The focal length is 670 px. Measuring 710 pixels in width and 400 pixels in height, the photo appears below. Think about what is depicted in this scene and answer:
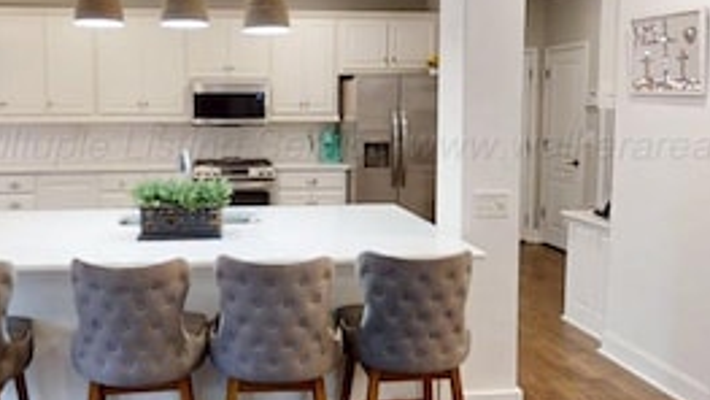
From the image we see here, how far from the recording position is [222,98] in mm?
5730

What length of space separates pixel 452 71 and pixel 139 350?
5.99 feet

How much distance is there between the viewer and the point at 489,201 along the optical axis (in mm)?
3132

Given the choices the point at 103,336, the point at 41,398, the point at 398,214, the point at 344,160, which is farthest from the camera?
the point at 344,160

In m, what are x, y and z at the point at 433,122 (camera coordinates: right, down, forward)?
(0.64, -0.69, 6.01)

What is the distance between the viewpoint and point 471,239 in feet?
10.3

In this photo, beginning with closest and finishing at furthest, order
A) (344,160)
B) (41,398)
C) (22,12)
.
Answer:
(41,398) → (22,12) → (344,160)

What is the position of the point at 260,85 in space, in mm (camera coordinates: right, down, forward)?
(-875, -1032, 5859)

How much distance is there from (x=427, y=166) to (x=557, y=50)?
2046mm

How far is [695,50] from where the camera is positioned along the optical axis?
3513 millimetres

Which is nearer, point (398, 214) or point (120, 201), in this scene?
point (398, 214)

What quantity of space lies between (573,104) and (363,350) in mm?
4911

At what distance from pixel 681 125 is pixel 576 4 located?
3.39m

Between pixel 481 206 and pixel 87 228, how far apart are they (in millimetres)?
1830

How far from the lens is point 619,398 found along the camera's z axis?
370 centimetres

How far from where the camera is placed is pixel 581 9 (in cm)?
659

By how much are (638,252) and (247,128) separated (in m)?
3.44

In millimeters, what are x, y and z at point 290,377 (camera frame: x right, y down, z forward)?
(-250, 619, 2424)

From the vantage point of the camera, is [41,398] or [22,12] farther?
[22,12]

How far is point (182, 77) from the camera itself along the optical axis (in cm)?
572

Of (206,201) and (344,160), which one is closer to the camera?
(206,201)

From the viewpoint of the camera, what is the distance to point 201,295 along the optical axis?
9.45 feet

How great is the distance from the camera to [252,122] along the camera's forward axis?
601cm
